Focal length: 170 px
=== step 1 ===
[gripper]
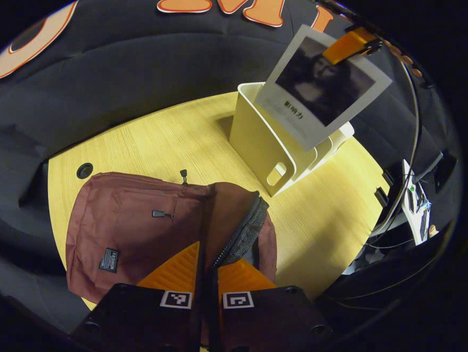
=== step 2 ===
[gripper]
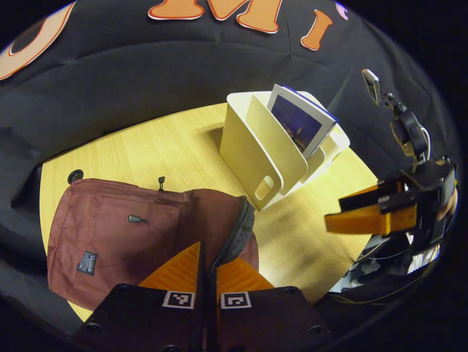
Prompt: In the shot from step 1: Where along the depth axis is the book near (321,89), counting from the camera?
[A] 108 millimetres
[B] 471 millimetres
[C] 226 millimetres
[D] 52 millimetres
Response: [C]

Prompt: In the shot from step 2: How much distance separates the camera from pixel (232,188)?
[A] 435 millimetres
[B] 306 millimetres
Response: [A]

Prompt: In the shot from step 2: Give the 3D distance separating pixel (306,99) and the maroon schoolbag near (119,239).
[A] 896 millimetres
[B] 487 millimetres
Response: [B]

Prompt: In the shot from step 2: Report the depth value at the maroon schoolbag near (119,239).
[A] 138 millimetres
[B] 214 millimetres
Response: [B]

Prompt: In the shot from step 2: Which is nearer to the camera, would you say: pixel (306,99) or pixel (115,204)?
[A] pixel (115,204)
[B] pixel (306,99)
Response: [A]

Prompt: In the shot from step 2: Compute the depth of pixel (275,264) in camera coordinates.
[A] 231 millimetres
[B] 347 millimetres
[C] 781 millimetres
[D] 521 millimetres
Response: [B]

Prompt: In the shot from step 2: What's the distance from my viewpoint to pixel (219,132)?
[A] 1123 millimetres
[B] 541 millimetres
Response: [B]

